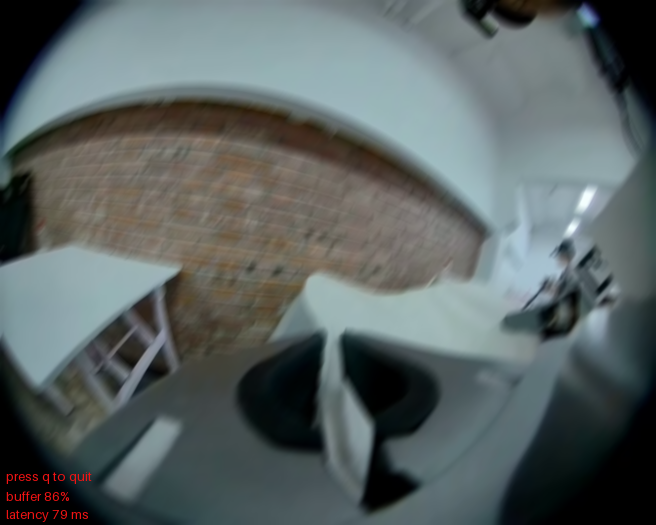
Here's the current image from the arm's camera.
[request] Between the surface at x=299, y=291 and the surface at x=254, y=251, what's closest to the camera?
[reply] surface at x=254, y=251
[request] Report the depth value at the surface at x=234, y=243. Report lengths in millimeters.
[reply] 551
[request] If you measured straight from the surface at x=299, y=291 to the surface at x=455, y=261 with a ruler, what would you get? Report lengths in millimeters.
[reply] 1336
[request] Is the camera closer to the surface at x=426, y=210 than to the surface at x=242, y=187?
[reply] No
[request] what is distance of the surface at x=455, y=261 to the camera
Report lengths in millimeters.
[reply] 1146
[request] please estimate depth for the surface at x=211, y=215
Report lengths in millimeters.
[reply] 496
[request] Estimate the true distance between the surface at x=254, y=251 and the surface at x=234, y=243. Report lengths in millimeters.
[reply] 88
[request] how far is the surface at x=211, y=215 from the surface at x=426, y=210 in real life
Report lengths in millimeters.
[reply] 1148
